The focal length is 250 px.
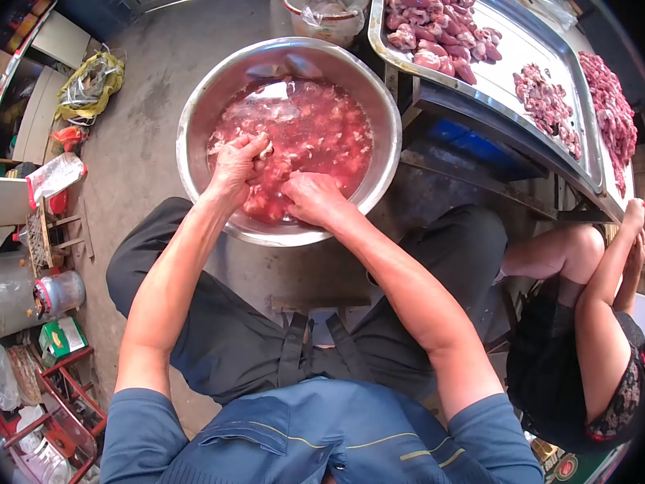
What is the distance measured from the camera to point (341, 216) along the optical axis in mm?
330

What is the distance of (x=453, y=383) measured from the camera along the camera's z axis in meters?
0.21

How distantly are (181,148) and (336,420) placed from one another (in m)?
0.47

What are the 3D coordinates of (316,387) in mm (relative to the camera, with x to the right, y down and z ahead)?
(-5, 187, 279)

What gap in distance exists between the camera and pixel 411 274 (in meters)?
0.29

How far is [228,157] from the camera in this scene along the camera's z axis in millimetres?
311

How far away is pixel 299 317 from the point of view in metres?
0.49

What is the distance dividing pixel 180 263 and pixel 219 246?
1.553ft

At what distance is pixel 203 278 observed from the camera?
0.38 meters

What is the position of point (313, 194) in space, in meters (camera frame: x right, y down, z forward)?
(-0.013, -0.069, 0.356)

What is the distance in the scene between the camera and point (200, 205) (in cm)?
29.3

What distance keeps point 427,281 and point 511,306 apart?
2.400 ft

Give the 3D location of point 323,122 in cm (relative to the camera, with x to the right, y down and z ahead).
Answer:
(0.5, -22.6, 42.9)

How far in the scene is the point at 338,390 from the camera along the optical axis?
0.27 m

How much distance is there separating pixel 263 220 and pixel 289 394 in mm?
293

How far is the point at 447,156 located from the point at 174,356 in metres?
0.90

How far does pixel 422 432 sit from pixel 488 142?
2.371 feet

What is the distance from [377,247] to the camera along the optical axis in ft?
1.01
